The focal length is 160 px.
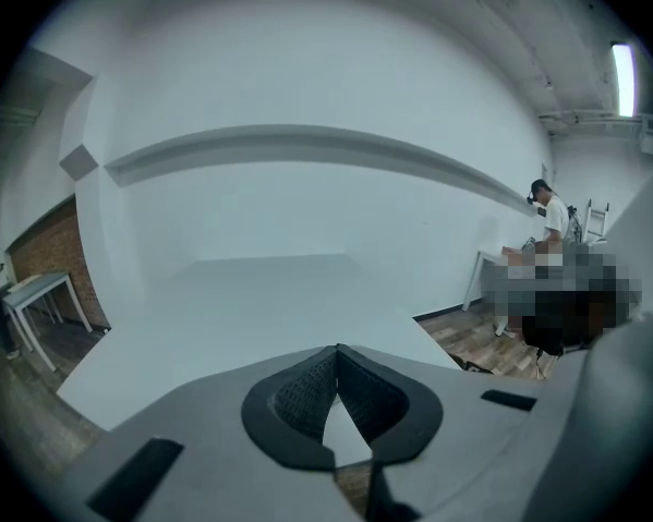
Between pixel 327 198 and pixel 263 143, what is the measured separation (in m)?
0.535

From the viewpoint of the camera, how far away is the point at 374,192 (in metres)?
1.070

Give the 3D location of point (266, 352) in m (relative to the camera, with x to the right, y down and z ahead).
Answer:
(-0.147, 0.222, 0.358)

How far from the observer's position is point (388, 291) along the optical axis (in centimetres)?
135.1

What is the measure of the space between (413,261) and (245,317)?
1.313 m

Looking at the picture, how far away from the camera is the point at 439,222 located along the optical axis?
4.080 ft

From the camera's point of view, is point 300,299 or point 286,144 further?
point 286,144

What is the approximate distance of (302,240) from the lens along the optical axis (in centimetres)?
108.6

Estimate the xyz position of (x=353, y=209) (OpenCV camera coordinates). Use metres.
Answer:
(0.183, -0.349, 1.082)

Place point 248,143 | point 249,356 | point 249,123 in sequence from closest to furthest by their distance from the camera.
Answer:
point 249,356 → point 249,123 → point 248,143

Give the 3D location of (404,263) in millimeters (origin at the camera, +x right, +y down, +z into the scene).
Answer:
(656, 17, 1295)

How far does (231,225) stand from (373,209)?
3.134 feet

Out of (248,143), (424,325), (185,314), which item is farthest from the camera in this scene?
(424,325)

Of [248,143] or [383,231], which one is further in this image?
[383,231]

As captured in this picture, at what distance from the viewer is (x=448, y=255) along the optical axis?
4.510ft

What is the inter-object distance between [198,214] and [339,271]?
96.6 cm

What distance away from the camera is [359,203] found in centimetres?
107.6

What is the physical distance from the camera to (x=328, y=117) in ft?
2.417

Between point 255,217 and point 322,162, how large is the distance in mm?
541

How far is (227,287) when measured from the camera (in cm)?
66.6

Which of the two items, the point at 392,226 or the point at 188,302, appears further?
the point at 392,226

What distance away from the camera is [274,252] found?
1.074 m

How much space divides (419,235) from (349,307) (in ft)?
3.438
